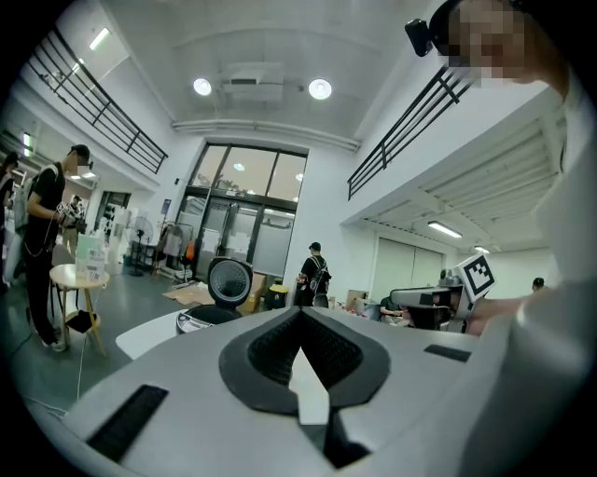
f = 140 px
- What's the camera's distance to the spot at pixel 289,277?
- 131.3 in.
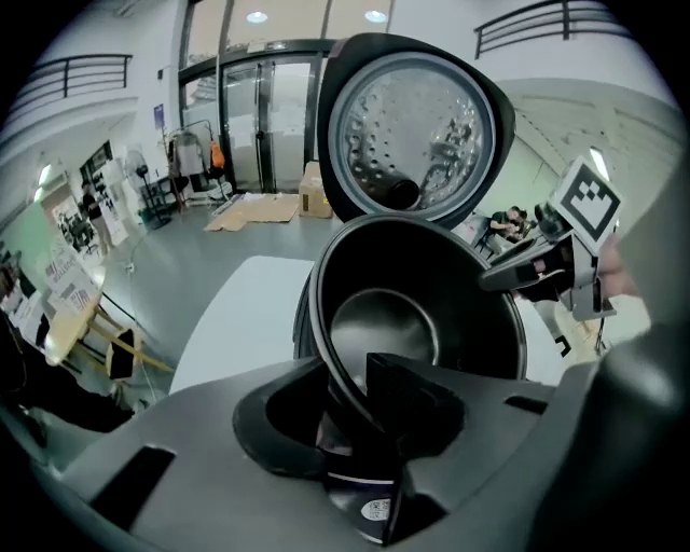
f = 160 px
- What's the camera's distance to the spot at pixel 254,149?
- 84.6 in.
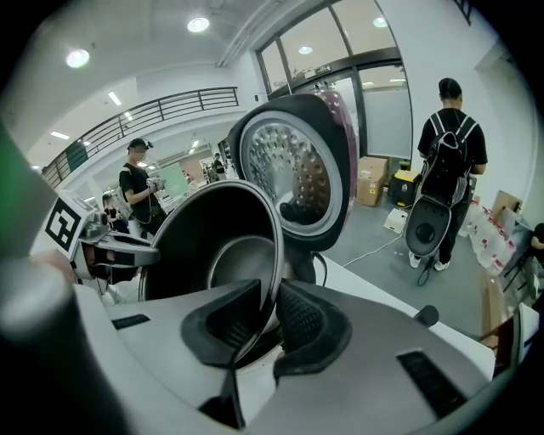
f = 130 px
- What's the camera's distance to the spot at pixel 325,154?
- 5.0 in.
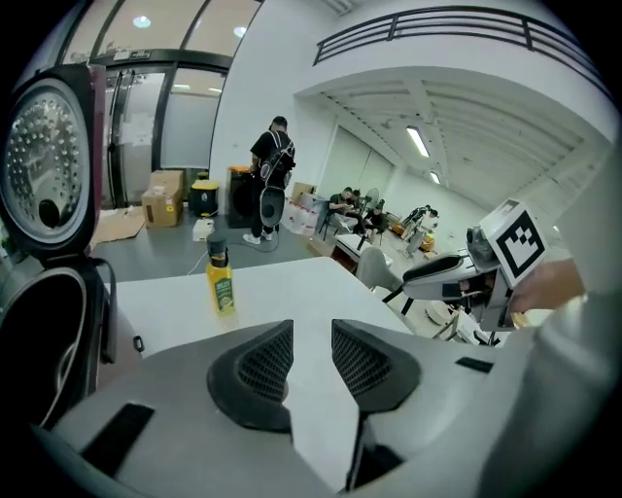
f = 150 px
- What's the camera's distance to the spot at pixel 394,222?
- 198.7 in.
